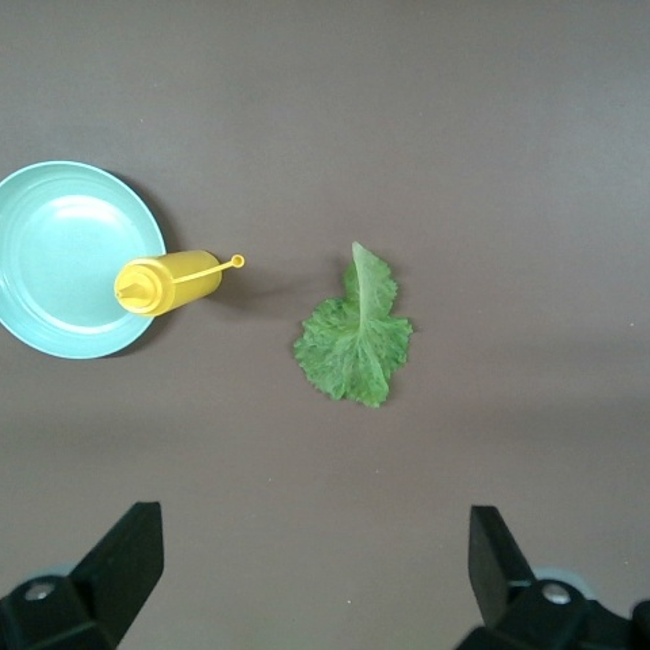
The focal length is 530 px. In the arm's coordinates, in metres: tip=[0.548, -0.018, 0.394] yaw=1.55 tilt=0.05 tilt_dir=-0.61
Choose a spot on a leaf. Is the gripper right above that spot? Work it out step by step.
Leaf: at (354, 344)
Where the gripper would land: (352, 325)
Error right in the image ≈ 0.001 m
Error up in the image ≈ -0.020 m
Image right, in the arm's axes = (cos(yaw), sin(yaw)) = (cos(1.55), sin(1.55)) = (0.021, 1.000)
Image up, in the arm's axes = (-sin(yaw), cos(yaw)) = (-1.000, 0.021)
Move = error right × image right + error up × image up = 0.001 × (0.021, 1.000) + (-0.020) × (-1.000, 0.021) = (0.020, 0.001) m
New position = tip + move = (0.548, -0.018) + (0.020, 0.001) = (0.568, -0.017) m
Distance to move = √(0.020² + 0.001²) = 0.02002 m
Lined up (within 0.02 m)? 0.02002 ≥ 0.02, so no
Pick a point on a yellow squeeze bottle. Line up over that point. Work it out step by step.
Yellow squeeze bottle: at (152, 285)
Where the gripper would land: (352, 325)
Error right in the image ≈ -0.148 m
Error up in the image ≈ 0.055 m
Image right, in the arm's axes = (cos(yaw), sin(yaw)) = (cos(1.55), sin(1.55)) = (0.021, 1.000)
Image up, in the arm's axes = (-sin(yaw), cos(yaw)) = (-1.000, 0.021)
Move = error right × image right + error up × image up = -0.148 × (0.021, 1.000) + 0.055 × (-1.000, 0.021) = (-0.058, -0.147) m
New position = tip + move = (0.548, -0.018) + (-0.058, -0.147) = (0.490, -0.165) m
Distance to move = √((-0.058)² + (-0.147)²) = 0.158 m
Already lined up (within 0.02 m)? 0.158 ≥ 0.02, so no
